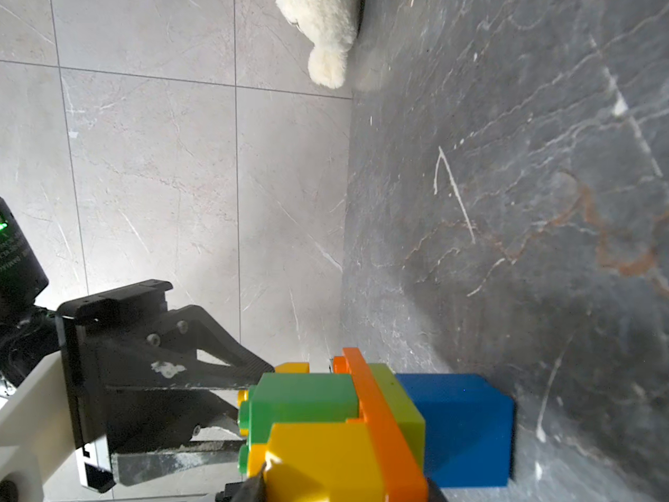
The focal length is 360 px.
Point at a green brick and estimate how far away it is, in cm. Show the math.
Pixel: (296, 403)
Edge pixels: (248, 413), (352, 384)
Size in the image = sqrt((352 - 248)^2 + (413 - 384)^2) = 108 px
Physical size ≈ 3.8 cm
Depth = focal length * physical size / size in the image = 360 * 3.8 / 108 = 12.7 cm
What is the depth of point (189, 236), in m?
0.610
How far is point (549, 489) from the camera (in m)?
0.118
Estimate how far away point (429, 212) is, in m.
0.219
